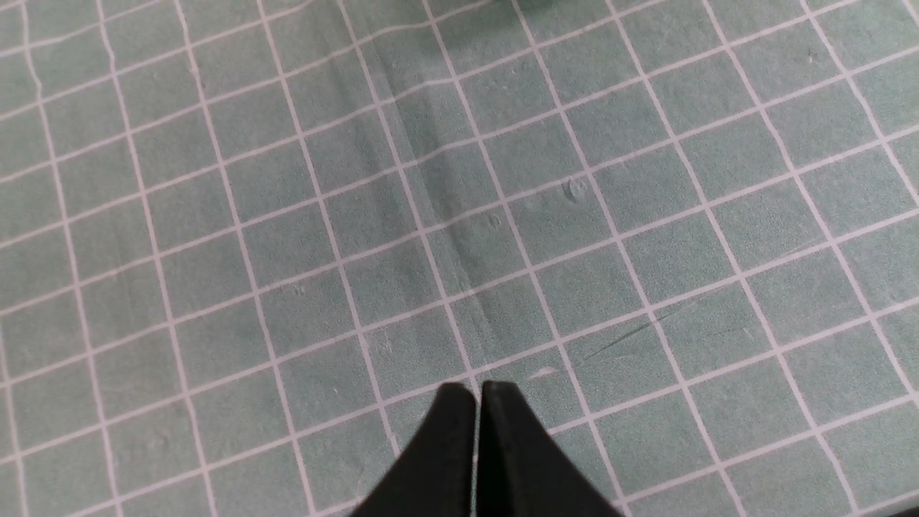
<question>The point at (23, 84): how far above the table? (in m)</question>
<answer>0.000</answer>
